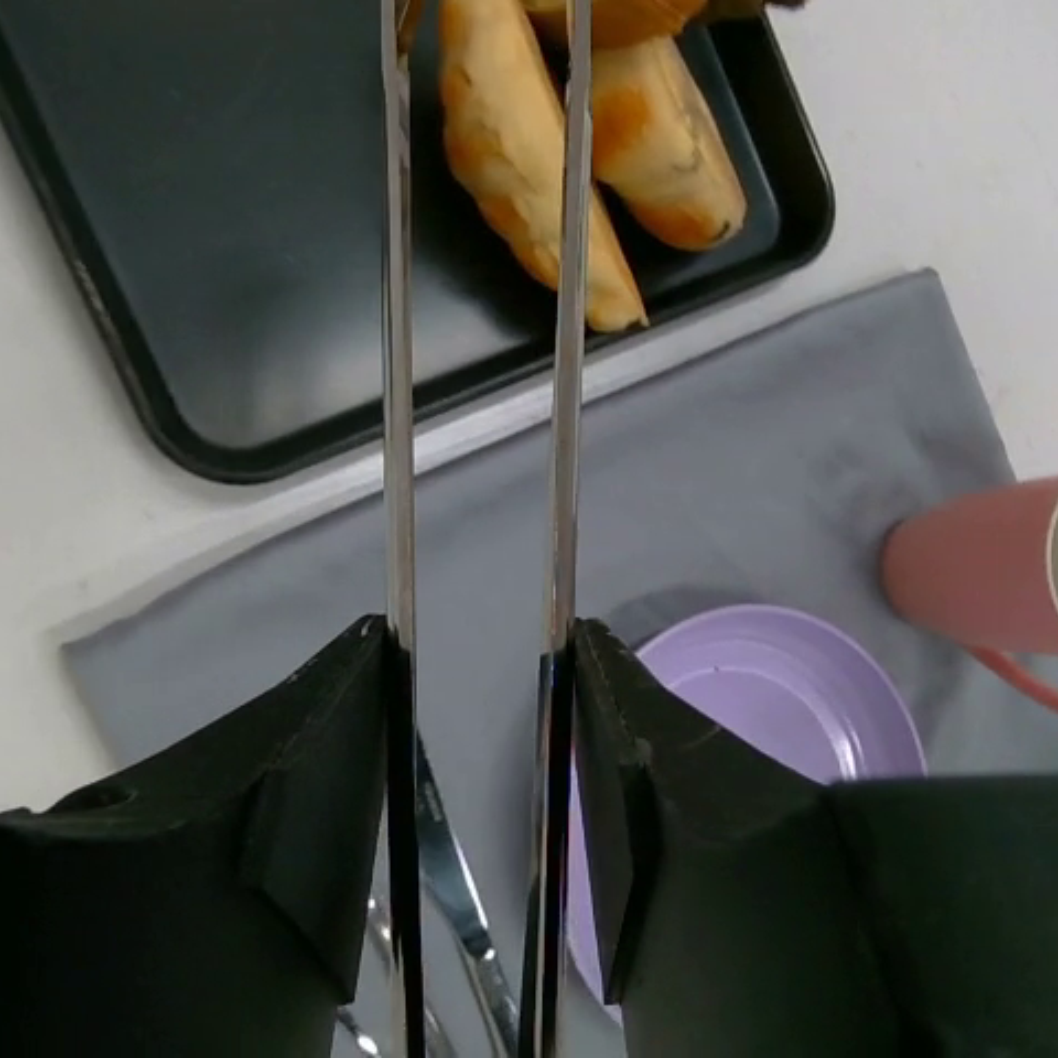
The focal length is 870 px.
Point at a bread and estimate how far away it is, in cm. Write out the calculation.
Pixel: (660, 148)
Edge pixels: (614, 50), (696, 250)
Size in the image = √((696 − 614)² + (250 − 50)²) = 216 px
Real size ≈ 8.5 cm
Depth = focal length × real size / size in the image = 870 × 8.5 / 216 = 34.2 cm
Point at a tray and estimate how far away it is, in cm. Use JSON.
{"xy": [199, 142], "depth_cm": 33.5}
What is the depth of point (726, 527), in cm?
40.8
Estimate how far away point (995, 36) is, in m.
0.501
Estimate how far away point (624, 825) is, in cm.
7.6
